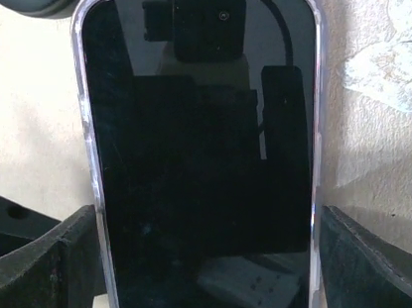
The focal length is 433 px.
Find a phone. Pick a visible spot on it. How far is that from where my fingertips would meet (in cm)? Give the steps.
Where the fingertips would meet: at (212, 215), depth ≈ 15.0 cm
Phone: at (199, 125), depth ≈ 13.3 cm
Forward = object depth - fingertip depth = 13.3 - 15.0 = -1.7 cm
Right of the fingertips ≈ -0.3 cm
Down from the fingertips ≈ -2.9 cm
Distance = √(forward² + right² + down²) = √((-1.7)² + (-0.3)² + (-2.9)²) = 3.4 cm
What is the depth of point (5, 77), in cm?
24.1
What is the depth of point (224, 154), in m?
0.136
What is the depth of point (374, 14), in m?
0.127
